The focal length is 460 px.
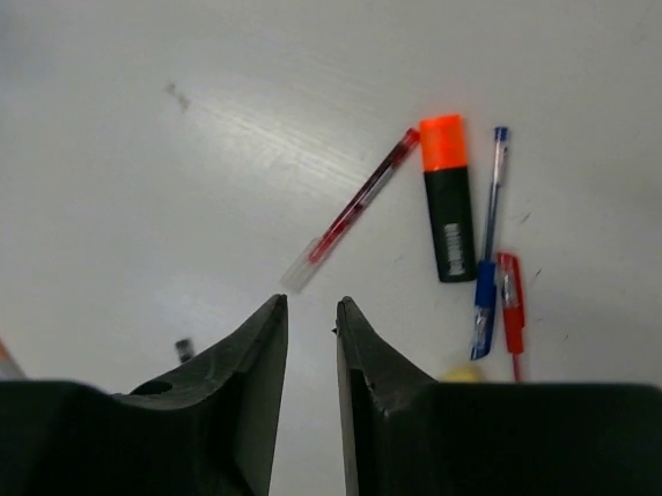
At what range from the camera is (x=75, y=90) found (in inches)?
14.23

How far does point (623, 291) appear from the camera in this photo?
27.4 cm

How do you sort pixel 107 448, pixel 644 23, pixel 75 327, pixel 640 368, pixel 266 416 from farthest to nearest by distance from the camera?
1. pixel 75 327
2. pixel 640 368
3. pixel 644 23
4. pixel 266 416
5. pixel 107 448

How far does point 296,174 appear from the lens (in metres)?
0.32

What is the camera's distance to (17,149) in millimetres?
384

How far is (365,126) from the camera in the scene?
30.4 cm

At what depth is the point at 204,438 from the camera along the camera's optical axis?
0.06m

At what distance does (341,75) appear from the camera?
0.997 feet

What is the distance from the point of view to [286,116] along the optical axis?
0.32m

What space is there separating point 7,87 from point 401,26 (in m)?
0.33

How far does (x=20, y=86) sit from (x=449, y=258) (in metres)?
0.38

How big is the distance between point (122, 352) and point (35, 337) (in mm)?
94

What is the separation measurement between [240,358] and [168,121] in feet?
0.97

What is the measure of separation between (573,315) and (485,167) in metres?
0.11

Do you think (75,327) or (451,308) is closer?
(451,308)

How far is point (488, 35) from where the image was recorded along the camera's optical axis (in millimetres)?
277

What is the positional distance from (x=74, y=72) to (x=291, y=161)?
0.20 metres

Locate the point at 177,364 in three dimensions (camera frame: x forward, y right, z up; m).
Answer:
(0.365, -0.124, -0.094)

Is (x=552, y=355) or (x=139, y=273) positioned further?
(x=139, y=273)

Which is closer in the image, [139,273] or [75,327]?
[139,273]

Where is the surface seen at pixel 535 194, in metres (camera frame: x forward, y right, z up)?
(0.281, 0.126, 0.033)

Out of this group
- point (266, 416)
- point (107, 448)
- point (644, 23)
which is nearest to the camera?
point (107, 448)

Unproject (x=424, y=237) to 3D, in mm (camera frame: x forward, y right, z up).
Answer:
(302, 62, 7)
